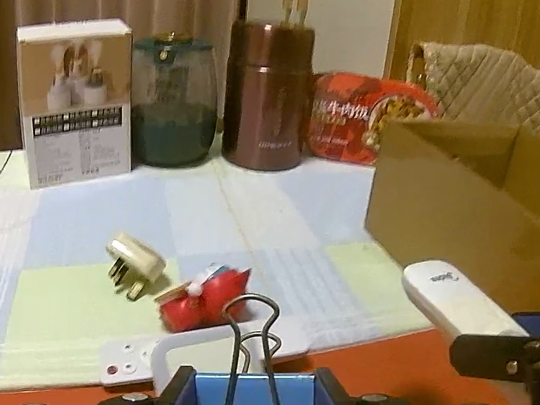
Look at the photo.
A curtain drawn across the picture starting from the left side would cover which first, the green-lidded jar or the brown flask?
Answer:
The green-lidded jar
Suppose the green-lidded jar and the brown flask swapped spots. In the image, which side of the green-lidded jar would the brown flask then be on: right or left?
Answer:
Left
